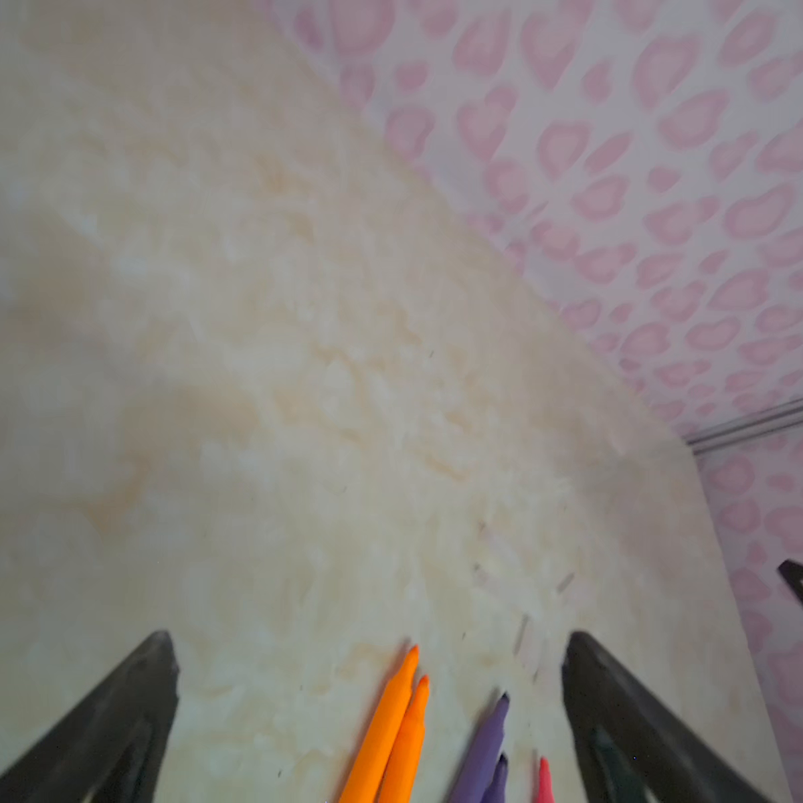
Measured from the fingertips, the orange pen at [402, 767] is 200 millimeters away.
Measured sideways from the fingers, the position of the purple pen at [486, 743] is 75 millimeters to the right.
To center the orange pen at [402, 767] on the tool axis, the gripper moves 19 millimeters to the right and 187 millimeters down.
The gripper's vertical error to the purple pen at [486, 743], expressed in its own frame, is 219 millimeters down.
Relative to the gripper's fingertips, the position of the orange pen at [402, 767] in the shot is lower.
